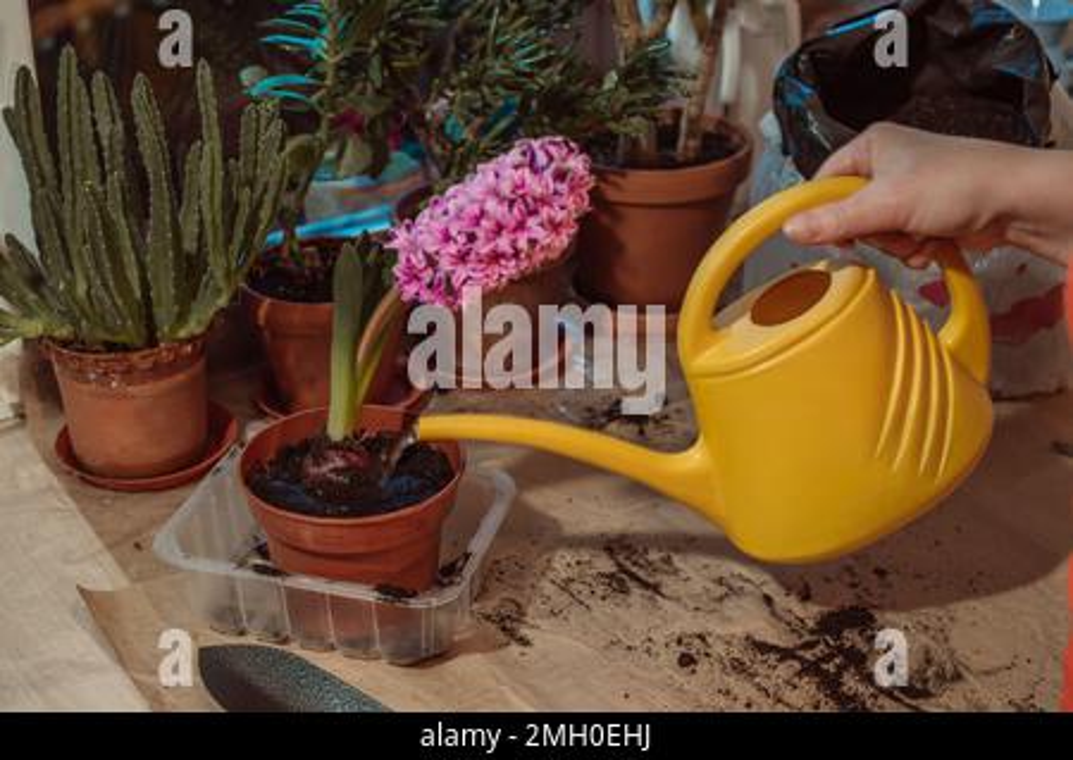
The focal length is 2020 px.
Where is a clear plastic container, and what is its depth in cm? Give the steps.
Position in the image: (325, 603)
Edge pixels: (158, 556), (478, 584)
Size in pixels = √((478 - 158)² + (584 - 556)²) = 321 px
Real size ≈ 20.3 cm
Depth = focal length × real size / size in pixels = 2020 × 20.3 / 321 = 127.7 cm
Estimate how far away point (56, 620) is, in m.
1.291
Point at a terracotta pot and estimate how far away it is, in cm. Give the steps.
Position in the image: (354, 537)
Edge pixels: (239, 465), (437, 558)
Size in pixels = √((437 - 239)² + (558 - 465)²) = 219 px
Real size ≈ 13.5 cm
Depth = focal length × real size / size in pixels = 2020 × 13.5 / 219 = 124.5 cm
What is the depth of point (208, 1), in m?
1.503
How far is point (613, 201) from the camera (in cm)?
158.3
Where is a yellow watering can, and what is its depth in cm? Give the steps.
Position in the image: (804, 399)
Edge pixels: (423, 437), (985, 370)
Size in pixels = √((985 - 423)² + (437 - 370)²) = 566 px
Real size ≈ 32.6 cm
Depth = focal length × real size / size in pixels = 2020 × 32.6 / 566 = 116.3 cm
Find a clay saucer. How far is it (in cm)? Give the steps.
Position in the image: (158, 482)
Edge pixels: (70, 472), (237, 441)
Size in pixels = √((237 - 70)² + (472 - 441)²) = 170 px
Real size ≈ 12.4 cm
Depth = focal length × real size / size in pixels = 2020 × 12.4 / 170 = 147.3 cm
